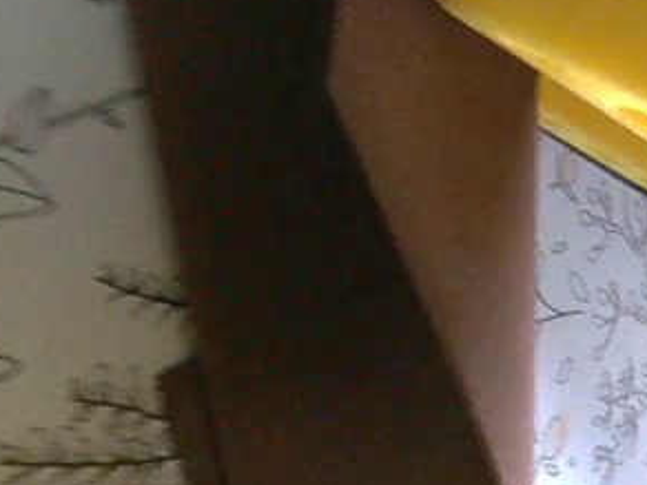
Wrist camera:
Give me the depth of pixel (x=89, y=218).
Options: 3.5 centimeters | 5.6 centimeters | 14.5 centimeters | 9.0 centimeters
9.0 centimeters
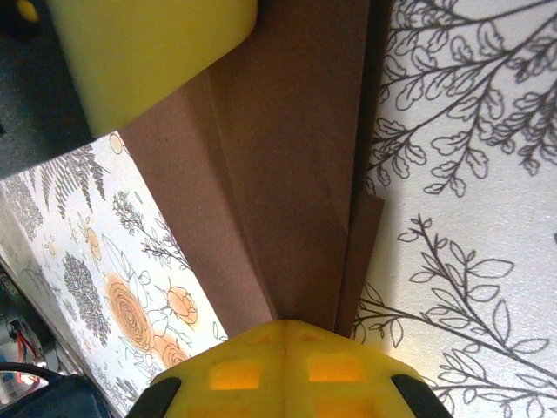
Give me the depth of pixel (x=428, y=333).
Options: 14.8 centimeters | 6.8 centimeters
6.8 centimeters
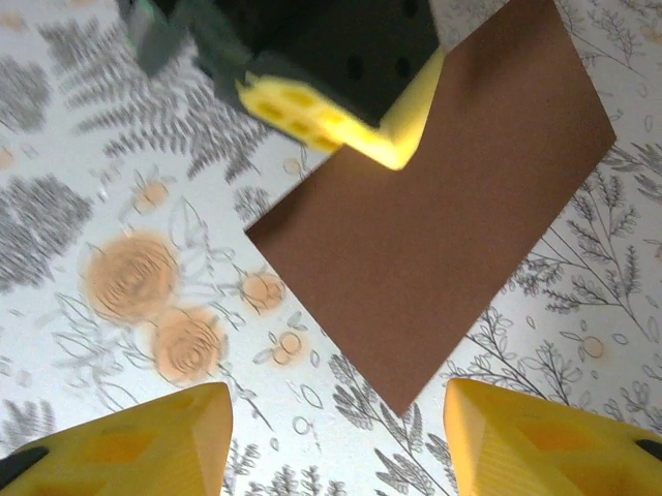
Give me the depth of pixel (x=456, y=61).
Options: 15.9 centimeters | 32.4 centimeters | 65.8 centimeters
15.9 centimeters
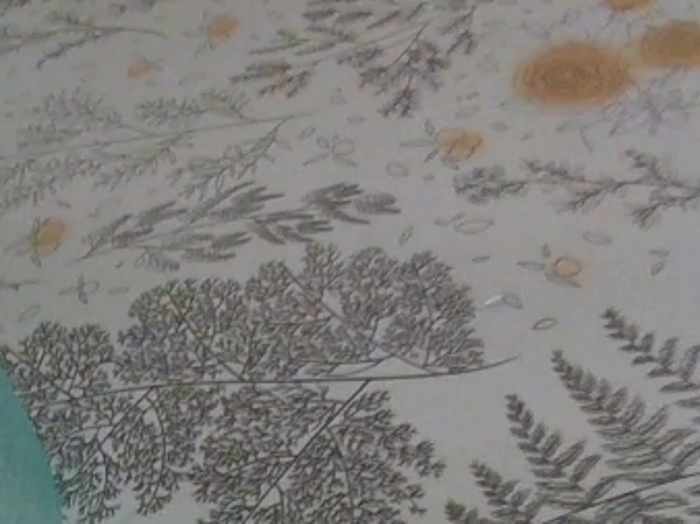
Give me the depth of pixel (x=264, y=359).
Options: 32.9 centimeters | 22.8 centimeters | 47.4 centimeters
22.8 centimeters
